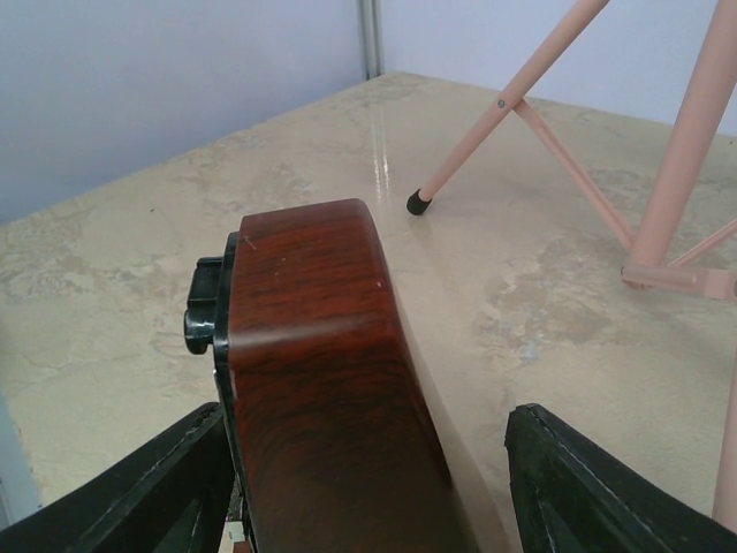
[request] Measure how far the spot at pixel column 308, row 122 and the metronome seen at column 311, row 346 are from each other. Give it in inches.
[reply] ~25.5 in
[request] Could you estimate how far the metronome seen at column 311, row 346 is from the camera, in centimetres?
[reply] About 6.3 cm from the camera.
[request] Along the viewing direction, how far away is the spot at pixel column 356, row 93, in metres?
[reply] About 0.745 m.
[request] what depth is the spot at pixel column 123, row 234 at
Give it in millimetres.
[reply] Somewhere near 468 mm.
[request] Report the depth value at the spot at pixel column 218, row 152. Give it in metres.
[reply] Around 0.610 m.
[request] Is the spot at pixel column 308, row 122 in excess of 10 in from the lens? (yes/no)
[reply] Yes
